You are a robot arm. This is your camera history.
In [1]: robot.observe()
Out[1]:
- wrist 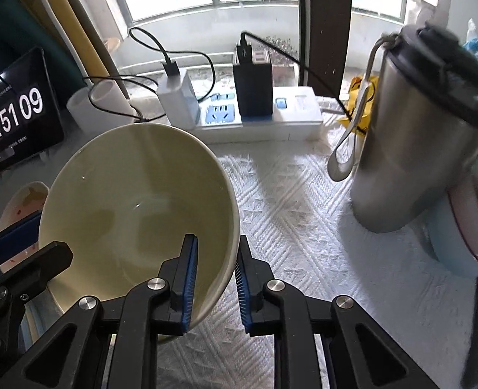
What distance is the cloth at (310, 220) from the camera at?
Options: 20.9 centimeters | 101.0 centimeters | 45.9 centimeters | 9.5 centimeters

20.9 centimeters

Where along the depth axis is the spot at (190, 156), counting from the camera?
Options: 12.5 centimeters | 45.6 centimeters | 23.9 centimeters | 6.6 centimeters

12.5 centimeters

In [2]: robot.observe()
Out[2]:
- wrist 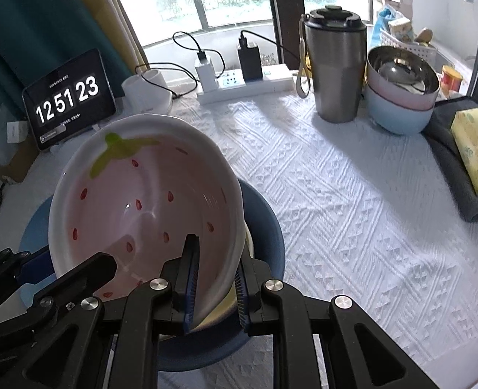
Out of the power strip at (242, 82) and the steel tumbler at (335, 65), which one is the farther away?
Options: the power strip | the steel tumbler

the power strip

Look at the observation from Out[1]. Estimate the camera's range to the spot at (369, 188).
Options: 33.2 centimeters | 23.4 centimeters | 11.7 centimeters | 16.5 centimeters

16.5 centimeters

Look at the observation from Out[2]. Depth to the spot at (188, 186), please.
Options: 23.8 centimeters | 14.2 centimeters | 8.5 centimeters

14.2 centimeters

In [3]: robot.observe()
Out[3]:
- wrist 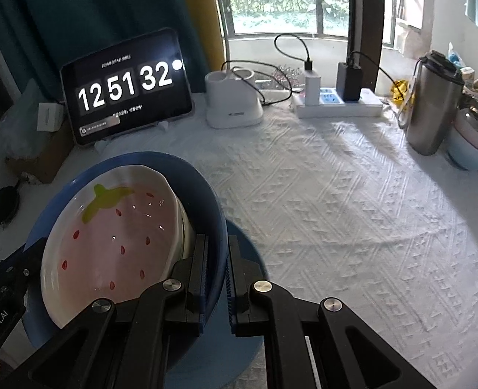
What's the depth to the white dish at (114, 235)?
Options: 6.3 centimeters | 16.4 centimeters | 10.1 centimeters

16.4 centimeters

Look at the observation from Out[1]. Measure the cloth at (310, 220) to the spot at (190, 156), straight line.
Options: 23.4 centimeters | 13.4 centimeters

13.4 centimeters

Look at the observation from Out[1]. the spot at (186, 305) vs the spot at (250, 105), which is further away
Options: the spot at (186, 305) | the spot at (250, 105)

the spot at (250, 105)

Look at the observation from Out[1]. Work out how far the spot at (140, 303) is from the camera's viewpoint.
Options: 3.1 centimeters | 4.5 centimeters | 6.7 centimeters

6.7 centimeters

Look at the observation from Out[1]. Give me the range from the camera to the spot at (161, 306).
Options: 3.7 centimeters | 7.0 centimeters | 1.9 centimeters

7.0 centimeters

